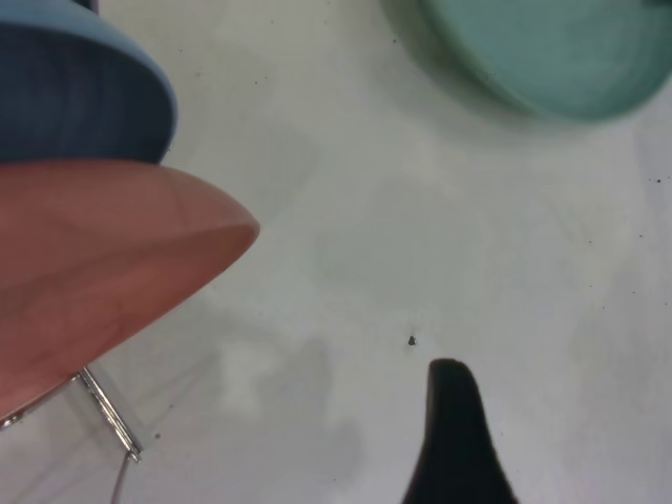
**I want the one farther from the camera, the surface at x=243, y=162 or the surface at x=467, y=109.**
the surface at x=467, y=109

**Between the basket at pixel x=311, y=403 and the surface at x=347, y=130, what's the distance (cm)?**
no basket visible

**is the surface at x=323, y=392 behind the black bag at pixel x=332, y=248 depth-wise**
not in the image

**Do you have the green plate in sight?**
yes

